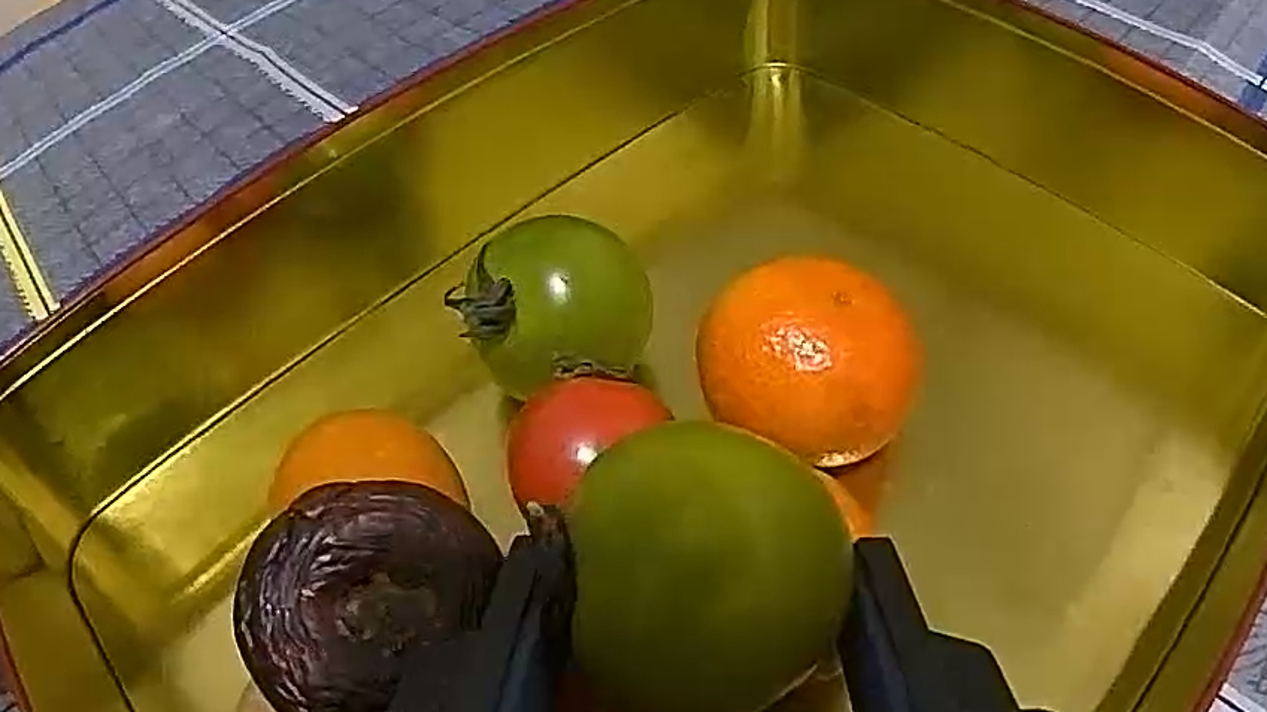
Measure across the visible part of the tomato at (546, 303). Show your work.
Physical span ≈ 3.5 cm
Edge pixels: (462, 323), (649, 280)
Span in the image = √((649 − 462)² + (323 − 280)²) = 192 px
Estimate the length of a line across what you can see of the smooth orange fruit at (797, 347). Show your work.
Physical span ≈ 3.9 cm
Edge pixels: (710, 306), (912, 402)
Span in the image = √((912 − 710)² + (402 − 306)²) = 224 px
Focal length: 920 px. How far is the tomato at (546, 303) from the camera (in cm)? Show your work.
Distance from the camera = focal length × physical span ÷ span in the image = 920 × 3.5 ÷ 192 = 16.8 cm
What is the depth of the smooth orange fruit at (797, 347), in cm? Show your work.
Distance from the camera = focal length × physical span ÷ span in the image = 920 × 3.9 ÷ 224 = 16.0 cm
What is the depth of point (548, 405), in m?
0.152
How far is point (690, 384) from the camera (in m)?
0.189
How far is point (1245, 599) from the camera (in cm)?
10.1
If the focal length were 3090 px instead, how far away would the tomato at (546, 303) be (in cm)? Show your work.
Distance from the camera = focal length × physical span ÷ span in the image = 3090 × 3.5 ÷ 192 = 56.3 cm
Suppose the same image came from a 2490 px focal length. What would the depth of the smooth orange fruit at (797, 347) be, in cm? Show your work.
Distance from the camera = focal length × physical span ÷ span in the image = 2490 × 3.9 ÷ 224 = 43.4 cm
